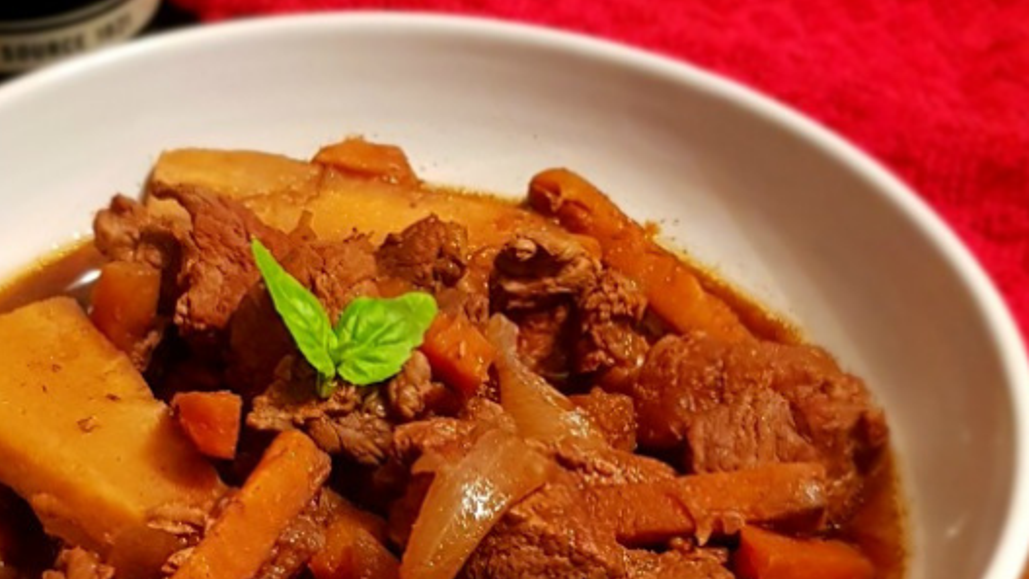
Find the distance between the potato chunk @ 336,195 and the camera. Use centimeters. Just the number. 40.7
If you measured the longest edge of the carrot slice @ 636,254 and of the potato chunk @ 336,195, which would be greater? potato chunk
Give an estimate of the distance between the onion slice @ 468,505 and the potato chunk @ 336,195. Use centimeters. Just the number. 9.0
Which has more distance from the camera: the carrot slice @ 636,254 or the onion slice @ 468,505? carrot slice
